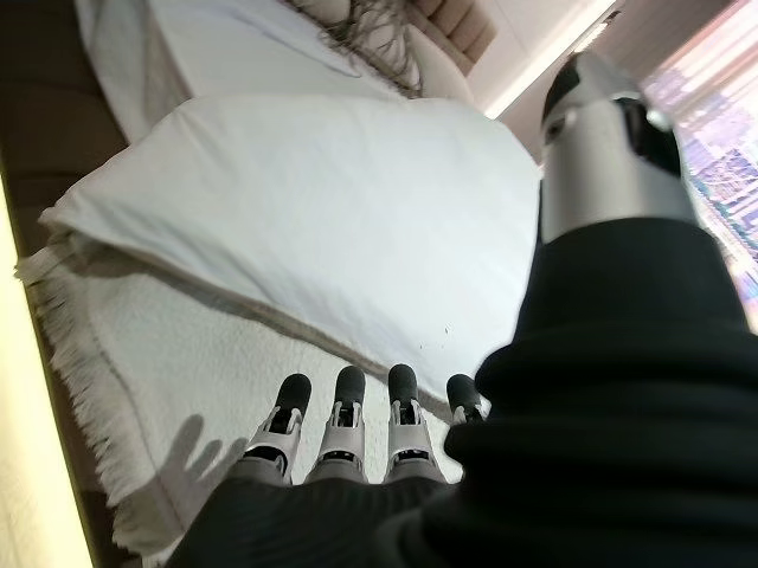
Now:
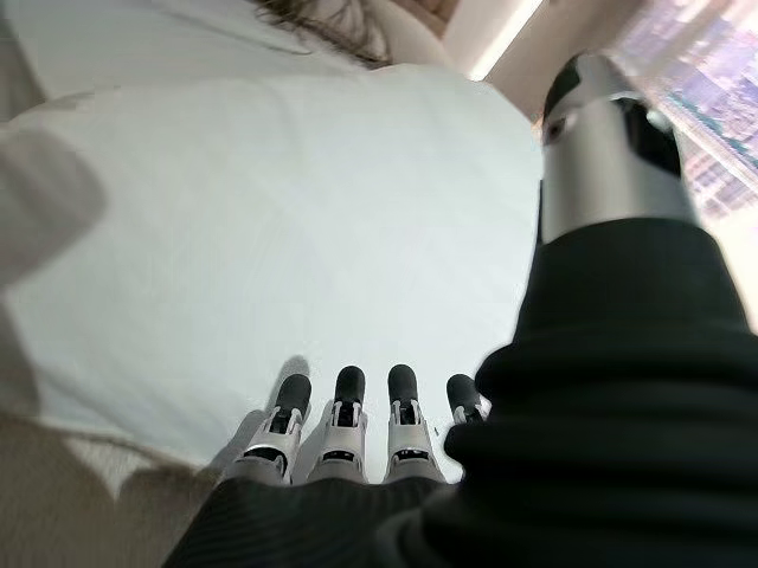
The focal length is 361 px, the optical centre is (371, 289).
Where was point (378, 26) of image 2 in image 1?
[415, 59]
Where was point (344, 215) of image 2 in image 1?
[389, 200]
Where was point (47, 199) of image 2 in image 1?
[217, 156]
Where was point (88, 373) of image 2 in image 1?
[239, 261]
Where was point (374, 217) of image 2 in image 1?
[409, 205]
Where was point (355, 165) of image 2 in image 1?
[398, 168]
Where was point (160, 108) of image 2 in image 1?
[278, 108]
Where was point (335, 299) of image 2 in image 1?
[382, 250]
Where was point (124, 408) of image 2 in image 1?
[257, 285]
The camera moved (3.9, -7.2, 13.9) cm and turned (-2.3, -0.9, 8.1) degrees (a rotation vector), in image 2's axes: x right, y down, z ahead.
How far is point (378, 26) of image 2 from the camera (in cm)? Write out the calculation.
Same point in image 1: (415, 59)
Lens distortion: small
With the camera's turn undone = (415, 59) rotated by (2.3, 0.9, -8.1) degrees = (387, 33)
Parallax in x = 387 - 378 = 9 px, too small to triangulate
Depth by eye: about 116.7 cm
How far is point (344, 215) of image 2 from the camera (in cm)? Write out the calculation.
Same point in image 1: (389, 200)
Lens distortion: small
With the camera's turn undone = (389, 200) rotated by (2.3, 0.9, -8.1) degrees = (381, 182)
Parallax in x = 381 - 344 = 37 px
Pixels from centre = 381 - 371 = 10 px
Depth = (focal length * move right - pixels from centre * move ahead) / parallax = (361 * 3.9 - 10 * 13.9) / 37 = (1407.9 - 139) / 37 = 1268.9 / 37 = 34.3 cm
